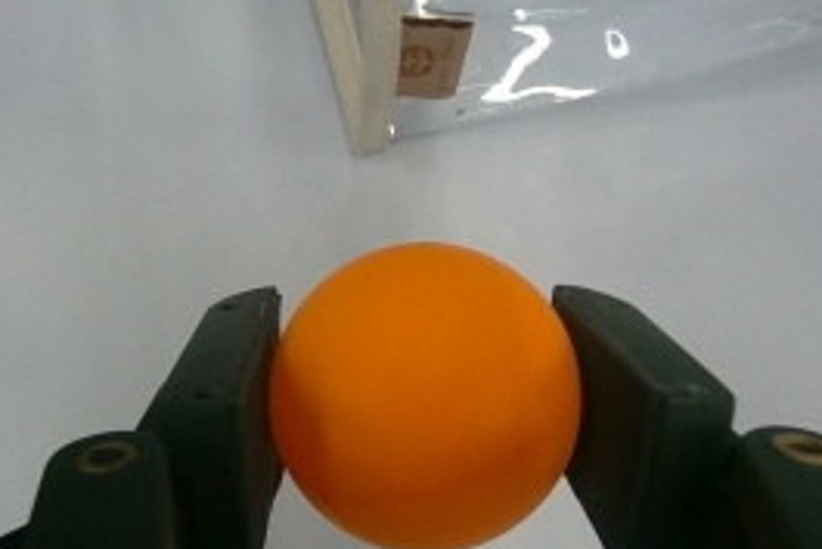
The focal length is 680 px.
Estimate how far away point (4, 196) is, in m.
0.233
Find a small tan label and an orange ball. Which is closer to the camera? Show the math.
Small tan label: at (435, 38), depth ≈ 16.5 cm
Orange ball: at (426, 370), depth ≈ 8.4 cm
Compare the depths: 8.4 < 16.5
Answer: orange ball
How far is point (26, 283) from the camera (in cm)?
23.0
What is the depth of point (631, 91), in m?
0.210
